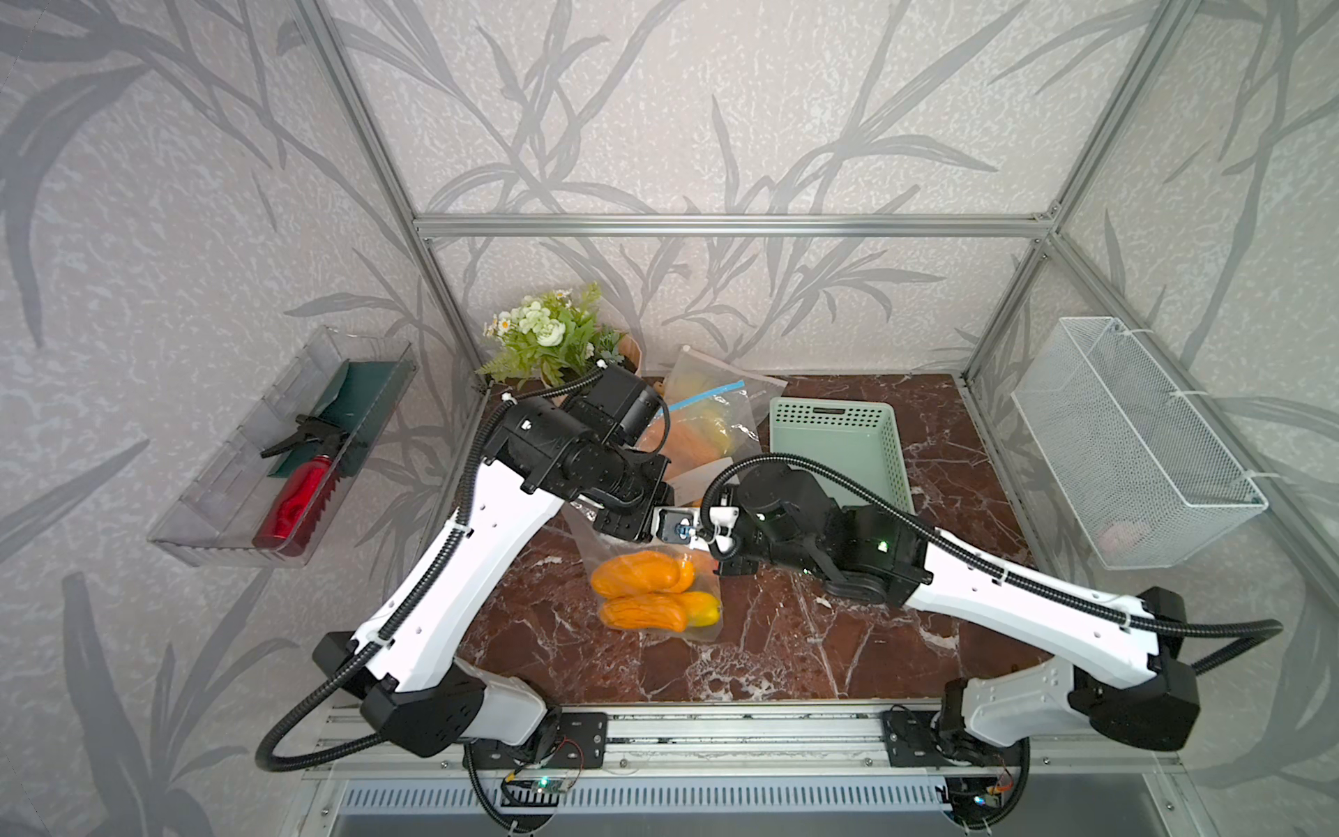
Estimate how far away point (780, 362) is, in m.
1.251
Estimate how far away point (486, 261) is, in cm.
103.3
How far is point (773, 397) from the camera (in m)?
1.074
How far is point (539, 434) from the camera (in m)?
0.425
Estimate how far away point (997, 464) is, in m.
1.096
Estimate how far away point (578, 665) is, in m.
0.819
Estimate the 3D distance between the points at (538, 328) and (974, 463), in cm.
90.4
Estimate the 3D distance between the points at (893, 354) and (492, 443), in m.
1.044
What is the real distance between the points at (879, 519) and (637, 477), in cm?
24.7
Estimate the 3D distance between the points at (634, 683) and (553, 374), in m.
0.557
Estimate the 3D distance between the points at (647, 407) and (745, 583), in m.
0.510
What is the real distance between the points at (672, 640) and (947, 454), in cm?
67.9
